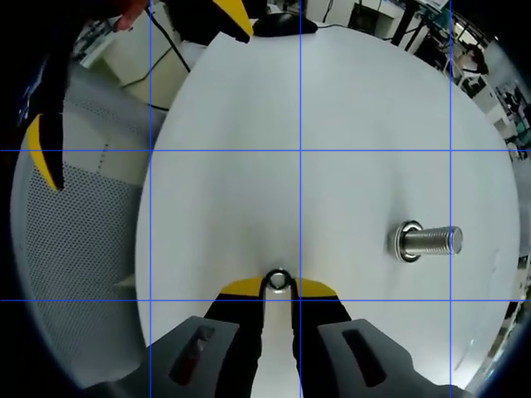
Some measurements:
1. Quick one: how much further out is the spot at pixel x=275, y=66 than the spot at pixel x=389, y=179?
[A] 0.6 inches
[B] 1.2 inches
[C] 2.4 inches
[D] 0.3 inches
B
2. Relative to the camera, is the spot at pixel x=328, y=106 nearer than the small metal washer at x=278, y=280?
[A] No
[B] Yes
A
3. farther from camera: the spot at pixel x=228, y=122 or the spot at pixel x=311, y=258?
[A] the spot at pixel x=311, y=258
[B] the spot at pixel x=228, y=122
B
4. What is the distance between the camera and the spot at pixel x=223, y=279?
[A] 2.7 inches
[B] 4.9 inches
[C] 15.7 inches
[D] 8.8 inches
B
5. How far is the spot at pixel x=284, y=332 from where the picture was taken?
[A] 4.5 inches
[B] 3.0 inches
A
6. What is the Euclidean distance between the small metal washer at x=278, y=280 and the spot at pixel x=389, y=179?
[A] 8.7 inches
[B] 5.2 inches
B
